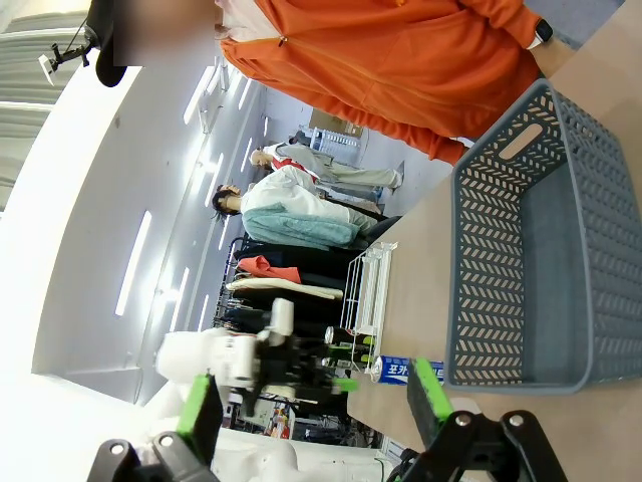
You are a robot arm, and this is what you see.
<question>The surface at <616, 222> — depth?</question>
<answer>267 mm</answer>
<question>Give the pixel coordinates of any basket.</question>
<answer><503, 251></answer>
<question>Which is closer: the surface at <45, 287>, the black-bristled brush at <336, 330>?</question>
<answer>not in this picture</answer>
